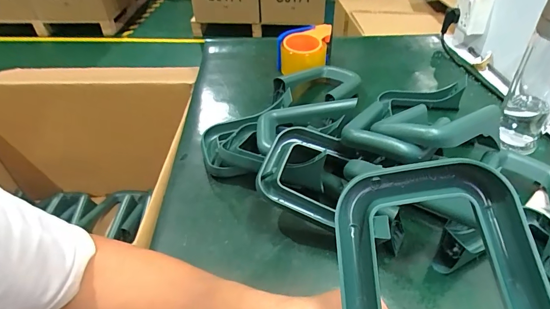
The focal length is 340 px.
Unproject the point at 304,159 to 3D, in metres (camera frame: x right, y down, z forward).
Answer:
(0.039, 0.007, 0.443)

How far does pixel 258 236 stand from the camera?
1.369ft

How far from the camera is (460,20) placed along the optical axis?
767mm

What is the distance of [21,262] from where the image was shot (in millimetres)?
254

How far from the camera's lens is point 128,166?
77.3 cm

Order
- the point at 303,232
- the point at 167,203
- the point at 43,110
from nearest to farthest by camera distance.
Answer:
the point at 303,232 → the point at 167,203 → the point at 43,110

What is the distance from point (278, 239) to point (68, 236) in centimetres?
20.8

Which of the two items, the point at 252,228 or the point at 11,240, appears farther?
the point at 252,228

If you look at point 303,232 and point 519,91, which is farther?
point 519,91

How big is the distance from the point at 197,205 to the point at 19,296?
0.712 feet

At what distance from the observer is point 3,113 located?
0.71 meters

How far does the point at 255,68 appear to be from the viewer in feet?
2.50

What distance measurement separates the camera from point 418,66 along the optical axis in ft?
2.48

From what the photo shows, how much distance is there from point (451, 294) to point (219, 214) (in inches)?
11.11

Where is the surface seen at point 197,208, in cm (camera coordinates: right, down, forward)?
(-9.8, 7.0, 45.6)

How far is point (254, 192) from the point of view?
1.554 ft

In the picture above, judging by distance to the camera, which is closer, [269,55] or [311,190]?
[311,190]

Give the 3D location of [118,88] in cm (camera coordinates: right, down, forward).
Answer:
(-29.6, -12.7, 69.1)

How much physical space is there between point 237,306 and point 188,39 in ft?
8.08

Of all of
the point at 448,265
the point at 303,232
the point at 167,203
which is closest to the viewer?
the point at 448,265

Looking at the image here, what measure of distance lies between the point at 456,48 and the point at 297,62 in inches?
16.84

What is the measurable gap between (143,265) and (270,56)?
0.59m

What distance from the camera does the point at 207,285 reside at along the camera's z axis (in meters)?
0.29
